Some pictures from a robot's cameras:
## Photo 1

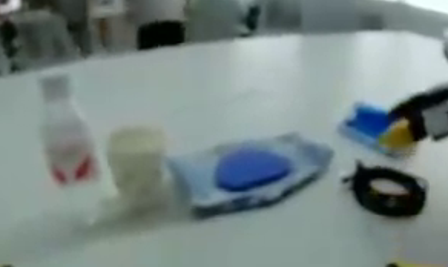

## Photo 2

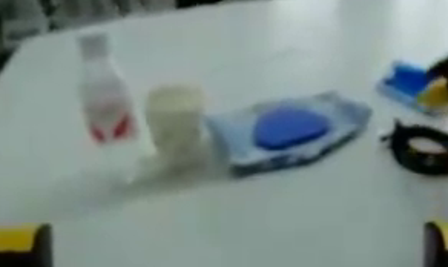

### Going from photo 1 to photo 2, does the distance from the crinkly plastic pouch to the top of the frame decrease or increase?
Decrease

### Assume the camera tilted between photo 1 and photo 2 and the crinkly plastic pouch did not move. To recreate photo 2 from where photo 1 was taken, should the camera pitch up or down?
Down

